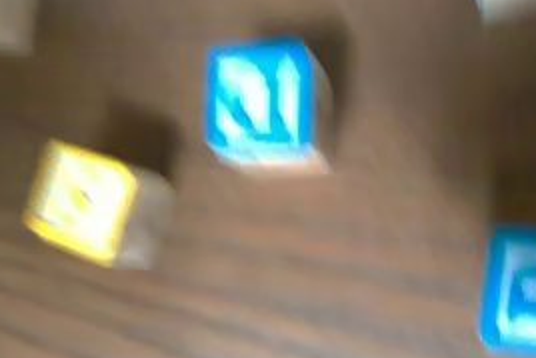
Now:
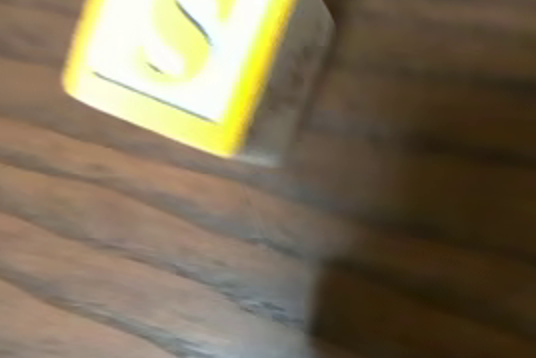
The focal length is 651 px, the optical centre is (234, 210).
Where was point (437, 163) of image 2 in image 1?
[225, 260]
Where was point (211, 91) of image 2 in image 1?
[98, 232]
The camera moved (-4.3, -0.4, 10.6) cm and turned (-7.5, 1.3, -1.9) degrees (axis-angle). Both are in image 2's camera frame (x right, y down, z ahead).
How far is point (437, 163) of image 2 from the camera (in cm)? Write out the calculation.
Same point in image 1: (225, 260)
Lens distortion: small
With the camera's turn undone = (225, 260) rotated by (7.5, -1.3, 1.9) degrees = (210, 174)
Parallax in x = 210 − 437 = -227 px
Pixels from centre = 210 − 234 = -24 px
Depth = (focal length × move right − pixels from centre × move ahead) ÷ parallax = (651 × (-4.3) − (-24) × 10.6) ÷ (-227) = (-2799.3 − (-254.4)) ÷ (-227) = -2544.9 ÷ (-227) = 11.2 cm
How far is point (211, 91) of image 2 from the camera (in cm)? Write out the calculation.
Same point in image 1: (98, 232)
Lens distortion: small
With the camera's turn undone = (98, 232) rotated by (7.5, -1.3, 1.9) degrees = (83, 142)
Parallax in x = 83 − 211 = -128 px
Pixels from centre = 83 − 234 = -151 px
Depth = (focal length × move right − pixels from centre × move ahead) ÷ parallax = (651 × (-4.3) − (-151) × 10.6) ÷ (-128) = (-2799.3 − (-1600.6)) ÷ (-128) = -1198.7 ÷ (-128) = 9.4 cm
